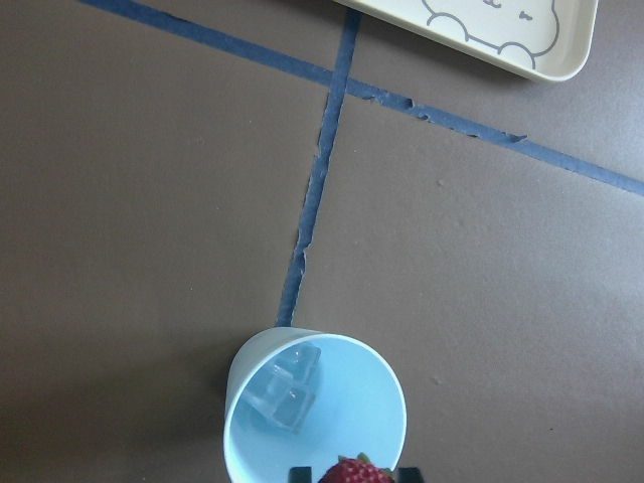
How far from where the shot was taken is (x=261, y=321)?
0.265 m

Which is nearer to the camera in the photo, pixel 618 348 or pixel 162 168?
pixel 162 168

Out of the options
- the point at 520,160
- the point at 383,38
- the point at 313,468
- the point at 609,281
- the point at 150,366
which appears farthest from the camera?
the point at 609,281

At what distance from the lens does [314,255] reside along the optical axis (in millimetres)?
275

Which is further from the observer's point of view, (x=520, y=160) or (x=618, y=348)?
(x=618, y=348)

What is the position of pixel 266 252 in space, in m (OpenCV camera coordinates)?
(-0.032, 0.004, 0.267)

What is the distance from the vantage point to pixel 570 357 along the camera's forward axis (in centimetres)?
32.8

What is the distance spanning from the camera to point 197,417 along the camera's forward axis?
0.835 feet

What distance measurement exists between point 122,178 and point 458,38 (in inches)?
8.58

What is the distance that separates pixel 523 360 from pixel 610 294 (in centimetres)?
8.7

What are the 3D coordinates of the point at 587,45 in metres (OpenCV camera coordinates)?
(0.182, -0.137, 0.321)

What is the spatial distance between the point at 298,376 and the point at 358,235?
89mm

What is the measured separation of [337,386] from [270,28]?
20.4cm

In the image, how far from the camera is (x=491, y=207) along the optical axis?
31.0 cm

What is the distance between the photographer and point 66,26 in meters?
0.238

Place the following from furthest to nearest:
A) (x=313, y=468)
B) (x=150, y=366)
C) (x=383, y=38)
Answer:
(x=383, y=38) > (x=150, y=366) > (x=313, y=468)

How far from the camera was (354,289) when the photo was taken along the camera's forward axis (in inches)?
11.10

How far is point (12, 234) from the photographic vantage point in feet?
0.756

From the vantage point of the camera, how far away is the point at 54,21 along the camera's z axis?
0.775ft

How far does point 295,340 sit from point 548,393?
0.740ft

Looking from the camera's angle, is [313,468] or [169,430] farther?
[169,430]

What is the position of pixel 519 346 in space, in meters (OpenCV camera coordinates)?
(0.133, 0.069, 0.316)

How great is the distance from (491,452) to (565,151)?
8.34 inches
